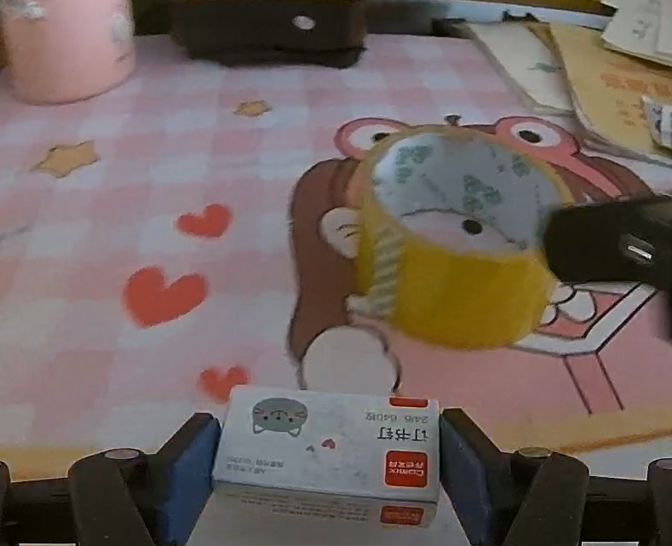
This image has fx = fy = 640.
pixel 296,76 distance from lens ... 39.5 centimetres
pixel 303,149 or pixel 576,87 in front ... pixel 303,149
pixel 573,181 minus pixel 546,306 depth ... 8.0 centimetres
pixel 459,159 distance from lens ... 27.0 centimetres
direct distance pixel 546,306–pixel 573,181 ... 10.9 centimetres
distance camera to pixel 101,8 ... 34.1 centimetres
d(pixel 303,149, pixel 576,87) ... 19.2 centimetres
